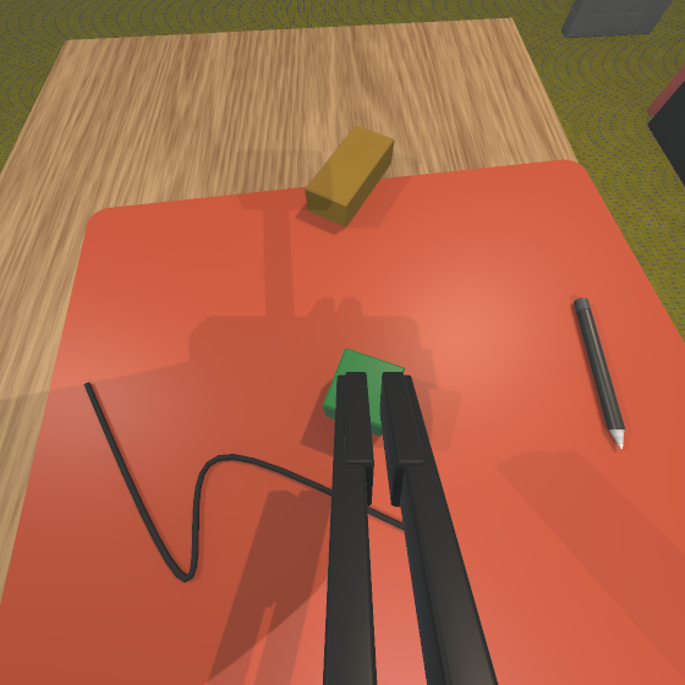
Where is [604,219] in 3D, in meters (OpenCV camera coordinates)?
(0.208, -0.098, 0.254)

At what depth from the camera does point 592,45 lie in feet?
5.433

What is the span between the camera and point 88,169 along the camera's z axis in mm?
287

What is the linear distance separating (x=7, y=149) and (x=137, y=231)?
194.5 centimetres

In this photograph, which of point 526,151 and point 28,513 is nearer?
point 28,513

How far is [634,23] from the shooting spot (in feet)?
5.382

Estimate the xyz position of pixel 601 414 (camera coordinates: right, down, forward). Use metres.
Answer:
(0.160, 0.044, 0.198)

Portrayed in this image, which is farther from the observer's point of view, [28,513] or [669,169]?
[669,169]

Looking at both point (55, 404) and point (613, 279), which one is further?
point (613, 279)

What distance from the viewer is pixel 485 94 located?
0.316 meters

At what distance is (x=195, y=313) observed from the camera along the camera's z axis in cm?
22.9

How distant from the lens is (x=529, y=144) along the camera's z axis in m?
0.288

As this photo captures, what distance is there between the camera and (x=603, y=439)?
192 millimetres

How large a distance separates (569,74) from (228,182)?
2.128 metres

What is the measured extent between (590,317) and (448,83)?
274mm

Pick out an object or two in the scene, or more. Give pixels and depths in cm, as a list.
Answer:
- pen (599, 371): 20.0 cm
- block (349, 175): 24.6 cm

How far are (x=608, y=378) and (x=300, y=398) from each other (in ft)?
0.628

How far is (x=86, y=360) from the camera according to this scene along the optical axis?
0.713 ft
